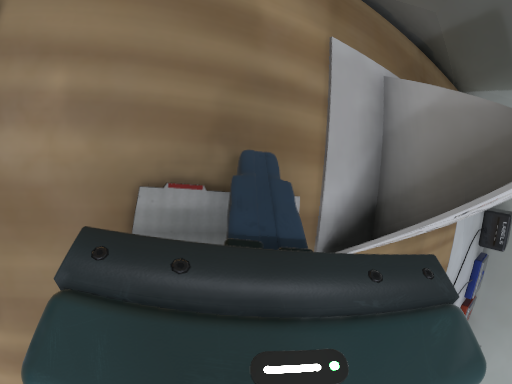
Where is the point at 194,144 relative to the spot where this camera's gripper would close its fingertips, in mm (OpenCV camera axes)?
(-36, -13, 0)

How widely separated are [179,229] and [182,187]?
0.025m

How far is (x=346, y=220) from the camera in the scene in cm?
23.0

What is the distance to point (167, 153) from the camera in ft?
0.472

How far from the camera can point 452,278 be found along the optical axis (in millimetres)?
527

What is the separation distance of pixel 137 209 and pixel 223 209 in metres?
0.053

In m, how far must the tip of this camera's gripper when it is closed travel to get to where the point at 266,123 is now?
0.040

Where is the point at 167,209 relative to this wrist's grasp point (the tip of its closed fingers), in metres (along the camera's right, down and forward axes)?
(-0.050, 0.025, -0.008)

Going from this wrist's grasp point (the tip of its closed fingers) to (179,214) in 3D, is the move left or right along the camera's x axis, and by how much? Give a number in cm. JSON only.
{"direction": "left", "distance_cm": 4.4}

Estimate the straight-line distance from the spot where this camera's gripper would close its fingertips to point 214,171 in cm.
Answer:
2.7

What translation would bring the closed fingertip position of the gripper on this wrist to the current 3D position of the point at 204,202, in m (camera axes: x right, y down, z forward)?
(-0.031, 0.021, 0.004)

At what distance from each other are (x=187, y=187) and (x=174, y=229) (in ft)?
0.084

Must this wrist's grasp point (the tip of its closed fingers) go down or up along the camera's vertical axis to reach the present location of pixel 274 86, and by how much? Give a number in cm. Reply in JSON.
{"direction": "up", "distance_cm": 5.9}

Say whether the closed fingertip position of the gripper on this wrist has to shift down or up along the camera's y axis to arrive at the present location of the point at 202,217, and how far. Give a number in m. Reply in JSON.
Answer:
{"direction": "down", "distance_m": 0.030}

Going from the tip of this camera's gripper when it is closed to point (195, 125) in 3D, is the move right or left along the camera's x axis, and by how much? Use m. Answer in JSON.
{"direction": "left", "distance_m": 0.036}

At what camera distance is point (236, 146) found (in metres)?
0.166

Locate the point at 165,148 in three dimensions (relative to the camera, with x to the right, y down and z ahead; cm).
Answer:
(-5.1, -2.5, 14.3)

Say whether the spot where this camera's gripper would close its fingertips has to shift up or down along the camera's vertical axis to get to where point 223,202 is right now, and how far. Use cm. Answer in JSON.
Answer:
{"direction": "down", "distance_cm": 2.1}

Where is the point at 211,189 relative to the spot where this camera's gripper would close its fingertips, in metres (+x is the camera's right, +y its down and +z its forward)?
(-0.027, 0.013, 0.009)

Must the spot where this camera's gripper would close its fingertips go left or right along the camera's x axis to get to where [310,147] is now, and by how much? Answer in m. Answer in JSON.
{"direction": "right", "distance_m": 0.042}
